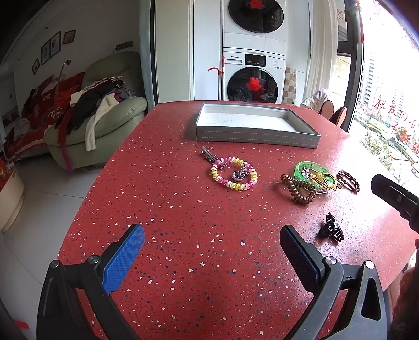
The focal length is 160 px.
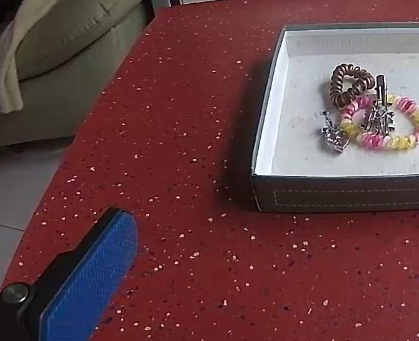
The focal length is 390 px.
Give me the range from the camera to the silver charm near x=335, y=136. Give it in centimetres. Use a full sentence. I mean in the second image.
The estimated depth of the silver charm near x=335, y=136 from the camera is 27.4 centimeters.
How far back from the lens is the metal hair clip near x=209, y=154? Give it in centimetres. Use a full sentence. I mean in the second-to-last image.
Measured from the camera, the metal hair clip near x=209, y=154 is 27.8 centimeters away.
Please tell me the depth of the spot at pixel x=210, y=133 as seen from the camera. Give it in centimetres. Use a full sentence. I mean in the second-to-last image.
The spot at pixel x=210, y=133 sits 32.0 centimeters from the camera.
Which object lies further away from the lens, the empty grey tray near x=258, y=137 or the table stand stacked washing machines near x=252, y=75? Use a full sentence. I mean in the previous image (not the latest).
Comparing the empty grey tray near x=258, y=137 with the table stand stacked washing machines near x=252, y=75, the object at greater depth is the table stand stacked washing machines.
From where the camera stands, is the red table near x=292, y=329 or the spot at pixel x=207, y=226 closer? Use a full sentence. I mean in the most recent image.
Of the red table near x=292, y=329 and the spot at pixel x=207, y=226, the camera is closer to the red table near x=292, y=329.
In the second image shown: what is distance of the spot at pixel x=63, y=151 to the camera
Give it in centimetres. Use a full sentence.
Looking through the camera, the spot at pixel x=63, y=151 is about 128.9 centimeters away.
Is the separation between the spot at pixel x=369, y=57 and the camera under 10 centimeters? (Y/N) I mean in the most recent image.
N
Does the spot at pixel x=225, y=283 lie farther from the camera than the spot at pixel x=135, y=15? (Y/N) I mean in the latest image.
N
